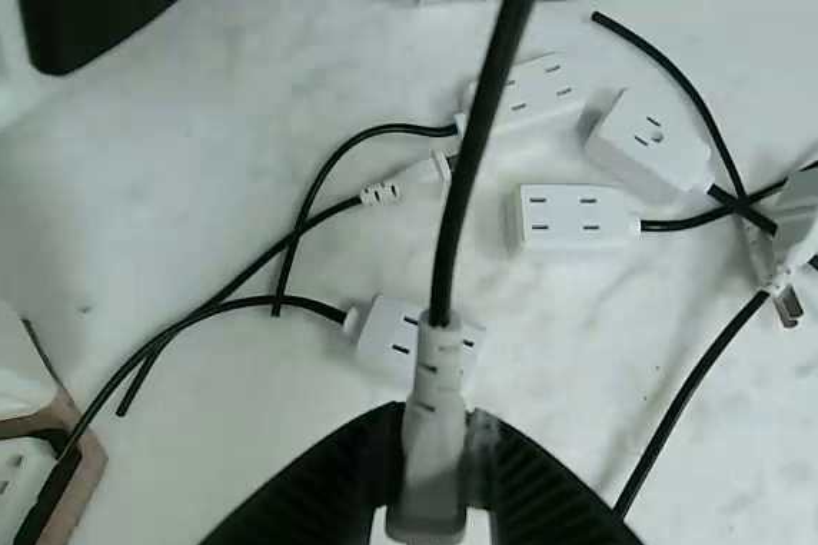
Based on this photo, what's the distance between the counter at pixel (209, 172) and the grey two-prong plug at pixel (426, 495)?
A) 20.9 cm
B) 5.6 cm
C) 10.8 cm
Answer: A
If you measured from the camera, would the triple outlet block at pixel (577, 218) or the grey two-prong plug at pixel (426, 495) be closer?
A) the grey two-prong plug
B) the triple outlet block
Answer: A
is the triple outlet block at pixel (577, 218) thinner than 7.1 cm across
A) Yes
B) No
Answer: A
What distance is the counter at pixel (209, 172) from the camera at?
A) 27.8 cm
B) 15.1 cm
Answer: A
